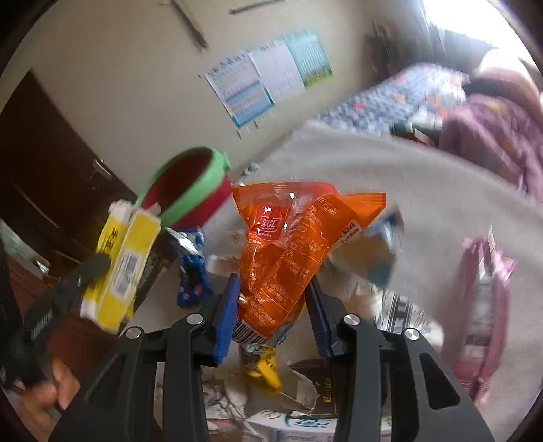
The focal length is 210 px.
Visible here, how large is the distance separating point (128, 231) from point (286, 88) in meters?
1.851

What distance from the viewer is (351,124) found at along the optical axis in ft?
2.793

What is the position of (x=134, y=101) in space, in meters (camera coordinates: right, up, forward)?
(-0.946, 0.878, 0.992)

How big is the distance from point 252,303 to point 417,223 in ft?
0.635

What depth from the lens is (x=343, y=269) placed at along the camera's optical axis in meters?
0.163

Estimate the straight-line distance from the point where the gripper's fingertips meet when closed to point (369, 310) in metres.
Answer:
0.076

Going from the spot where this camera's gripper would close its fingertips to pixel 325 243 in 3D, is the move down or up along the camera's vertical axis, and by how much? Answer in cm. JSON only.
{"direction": "up", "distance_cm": 2.8}

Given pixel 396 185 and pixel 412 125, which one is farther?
pixel 412 125

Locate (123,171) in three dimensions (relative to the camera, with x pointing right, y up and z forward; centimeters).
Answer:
(-111.4, 43.5, 122.4)

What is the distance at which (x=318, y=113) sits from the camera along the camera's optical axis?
1.834 meters

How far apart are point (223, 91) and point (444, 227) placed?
1635 millimetres

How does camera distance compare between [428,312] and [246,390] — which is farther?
[246,390]

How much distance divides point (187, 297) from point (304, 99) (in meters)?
1.979

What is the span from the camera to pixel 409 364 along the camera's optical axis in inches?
1.92

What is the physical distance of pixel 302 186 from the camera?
140mm

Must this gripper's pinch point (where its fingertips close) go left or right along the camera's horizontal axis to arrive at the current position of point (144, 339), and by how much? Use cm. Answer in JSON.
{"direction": "left", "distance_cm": 5.1}

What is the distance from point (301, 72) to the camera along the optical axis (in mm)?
1479

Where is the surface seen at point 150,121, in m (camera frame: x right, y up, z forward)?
(-0.864, 0.763, 1.148)

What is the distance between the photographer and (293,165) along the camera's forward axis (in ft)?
1.037

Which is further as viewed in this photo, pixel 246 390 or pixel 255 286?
pixel 246 390

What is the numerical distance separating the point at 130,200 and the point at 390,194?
1.605 m

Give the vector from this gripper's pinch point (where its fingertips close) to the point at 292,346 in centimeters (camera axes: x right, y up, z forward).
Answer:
(1.8, -7.4, 4.5)

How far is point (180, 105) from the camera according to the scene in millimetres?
1201

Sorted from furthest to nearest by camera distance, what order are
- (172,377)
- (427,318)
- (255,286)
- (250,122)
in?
(250,122) > (427,318) > (255,286) > (172,377)

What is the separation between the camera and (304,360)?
0.149 metres

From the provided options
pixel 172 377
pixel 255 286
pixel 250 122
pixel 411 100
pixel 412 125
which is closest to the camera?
pixel 172 377

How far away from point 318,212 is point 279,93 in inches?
71.68
